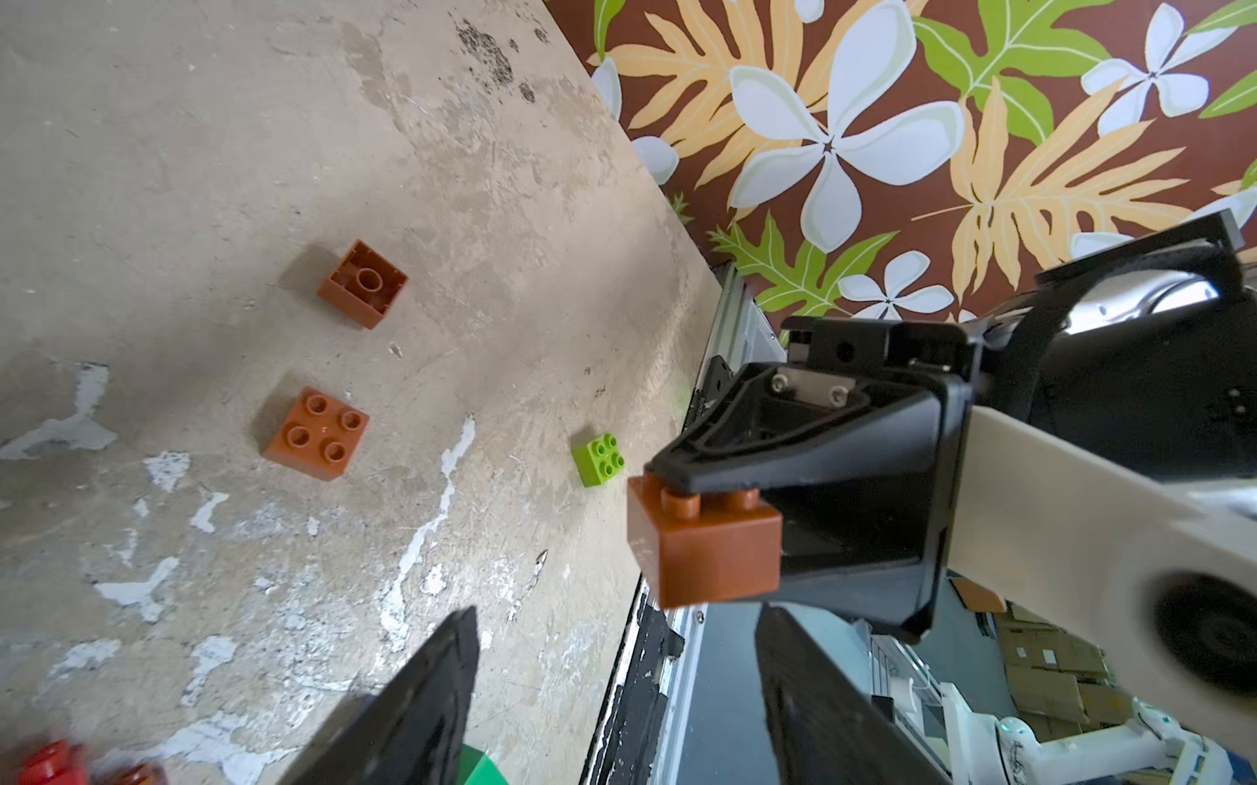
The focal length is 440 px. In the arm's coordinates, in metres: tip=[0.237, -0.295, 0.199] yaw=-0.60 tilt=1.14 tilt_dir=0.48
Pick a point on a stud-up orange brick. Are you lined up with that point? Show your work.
Stud-up orange brick: pixel (704, 543)
Spot straight below the gripper: (346, 626)
Gap right in the picture ≈ 0.013 m
Gap up in the picture ≈ 0.018 m
Picture right, in the arm's axes = (cos(yaw), sin(yaw)) = (cos(-0.60), sin(-0.60)) = (0.825, -0.565)
Picture up, in the arm's axes = (-sin(yaw), cos(yaw)) = (0.565, 0.825)
Move = gap right × picture right + gap up × picture up = 0.013 × (0.825, -0.565) + 0.018 × (0.565, 0.825) = (0.021, 0.008) m
New position = tip + move = (0.237, -0.295) + (0.021, 0.008) = (0.258, -0.287) m
Length of the move = √(0.021² + 0.008²) = 0.022 m
Lined up (within 0.02 m)? 0.022 ≥ 0.02, so no
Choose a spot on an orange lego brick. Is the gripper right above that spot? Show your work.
Orange lego brick: pixel (316, 439)
Spot straight below the gripper: (346, 626)
Gap right in the picture ≈ -0.039 m
Gap up in the picture ≈ 0.074 m
Picture right, in the arm's axes = (cos(yaw), sin(yaw)) = (cos(-0.60), sin(-0.60)) = (0.825, -0.565)
Picture up, in the arm's axes = (-sin(yaw), cos(yaw)) = (0.565, 0.825)
Move = gap right × picture right + gap up × picture up = -0.039 × (0.825, -0.565) + 0.074 × (0.565, 0.825) = (0.010, 0.083) m
New position = tip + move = (0.237, -0.295) + (0.010, 0.083) = (0.247, -0.212) m
Length of the move = √(0.010² + 0.083²) = 0.084 m
Lined up (within 0.02 m)? 0.084 ≥ 0.02, so no
